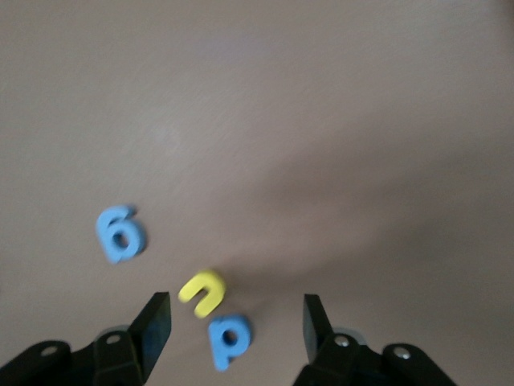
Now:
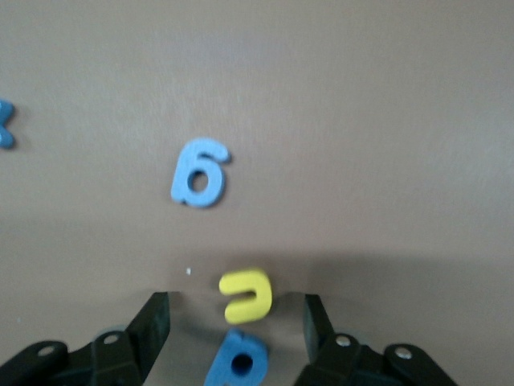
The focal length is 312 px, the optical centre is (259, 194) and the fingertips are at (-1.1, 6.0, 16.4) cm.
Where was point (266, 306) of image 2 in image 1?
[220, 295]
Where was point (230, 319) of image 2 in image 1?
[201, 314]
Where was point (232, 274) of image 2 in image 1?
[185, 286]
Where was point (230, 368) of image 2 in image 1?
[223, 344]
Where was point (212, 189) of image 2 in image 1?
[133, 239]
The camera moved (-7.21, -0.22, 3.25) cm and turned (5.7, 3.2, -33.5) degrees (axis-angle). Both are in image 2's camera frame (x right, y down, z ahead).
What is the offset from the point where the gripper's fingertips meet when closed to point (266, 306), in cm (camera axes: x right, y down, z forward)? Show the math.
In image 1: (220, 295)
Lens distortion: small
Without the rotation = (220, 295) rotated by (-5.7, -3.2, 33.5) degrees = (141, 285)
Disparity in x = 141 - 266 = -125 px
Pixels from centre = 141 - 259 = -118 px
Depth = (focal length × move right - pixels from centre × move ahead) / disparity = (312 × (-7.21) - (-118) × 3.25) / (-125) = (-2249.52 - (-383.5)) / (-125) = -1866.02 / (-125) = 14.9 cm
Right of the camera = (x - centre x) × depth / focal length = (266 - 259) × 14.9 / 312 = 0.3 cm
Down from the camera = (y - centre y) × depth / focal length = (306 - 194) × 14.9 / 312 = 5.3 cm
From the fingertips = (right, down, depth) - fingertips = (0.3, 5.3, 14.9) - (-1.1, 6.0, 16.4) = (1.4, -0.7, -1.5) cm
Would closing now pinch that exact spot? yes
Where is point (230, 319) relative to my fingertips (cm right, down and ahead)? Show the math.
In image 1: (201, 314)
Lens distortion: small
Without the rotation = (201, 314) rotated by (-5.7, -3.2, 33.5) degrees = (112, 291)
Disparity in x = 112 - 230 = -118 px
Pixels from centre = 112 - 259 = -147 px
Depth = (focal length × move right - pixels from centre × move ahead) / disparity = (312 × (-7.21) - (-147) × 3.25) / (-118) = (-2249.52 - (-477.75)) / (-118) = -1771.77 / (-118) = 15.0 cm
Right of the camera = (x - centre x) × depth / focal length = (230 - 259) × 15.0 / 312 = -1.4 cm
Down from the camera = (y - centre y) × depth / focal length = (319 - 194) × 15.0 / 312 = 6.0 cm
From the fingertips = (right, down, depth) - fingertips = (-1.4, 6.0, 15.0) - (-1.1, 6.0, 16.4) = (-0.3, 0.0, -1.4) cm
Would closing now pinch that exact spot? yes
